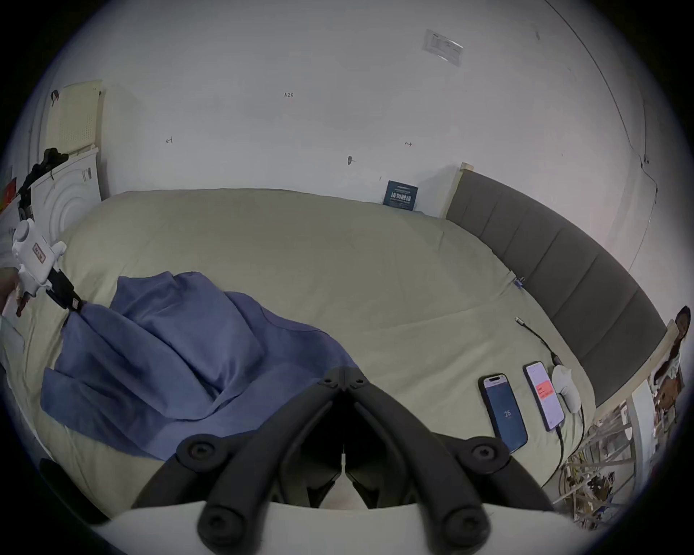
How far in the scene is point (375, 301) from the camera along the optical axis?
39.0cm

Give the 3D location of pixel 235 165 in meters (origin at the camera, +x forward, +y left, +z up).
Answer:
(0.819, 0.550, 0.556)

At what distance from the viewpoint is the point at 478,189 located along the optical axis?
784mm

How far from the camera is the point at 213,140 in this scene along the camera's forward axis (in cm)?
71.6

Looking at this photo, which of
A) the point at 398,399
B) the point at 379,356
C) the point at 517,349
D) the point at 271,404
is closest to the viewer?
the point at 271,404

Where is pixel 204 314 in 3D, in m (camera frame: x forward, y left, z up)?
(0.257, 0.212, -0.055)

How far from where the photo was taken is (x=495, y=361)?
31.3 cm

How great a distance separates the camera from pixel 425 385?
266mm

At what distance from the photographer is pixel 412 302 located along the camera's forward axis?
1.327ft

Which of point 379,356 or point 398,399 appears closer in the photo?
point 398,399

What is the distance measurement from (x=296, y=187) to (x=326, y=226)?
47.3 centimetres

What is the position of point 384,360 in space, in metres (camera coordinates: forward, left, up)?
(0.291, -0.056, -0.125)

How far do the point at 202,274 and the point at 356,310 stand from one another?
31.1 centimetres

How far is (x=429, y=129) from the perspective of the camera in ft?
2.674

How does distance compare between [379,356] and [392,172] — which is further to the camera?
[392,172]

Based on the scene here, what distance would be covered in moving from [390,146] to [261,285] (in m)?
0.917

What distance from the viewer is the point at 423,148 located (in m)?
0.879

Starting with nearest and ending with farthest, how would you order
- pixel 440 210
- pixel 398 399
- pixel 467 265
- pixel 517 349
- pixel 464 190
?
1. pixel 398 399
2. pixel 517 349
3. pixel 467 265
4. pixel 464 190
5. pixel 440 210

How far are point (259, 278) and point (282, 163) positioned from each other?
74.8 cm

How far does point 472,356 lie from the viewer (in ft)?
1.042

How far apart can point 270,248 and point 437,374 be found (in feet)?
1.419

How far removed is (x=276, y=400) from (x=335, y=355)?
0.317ft
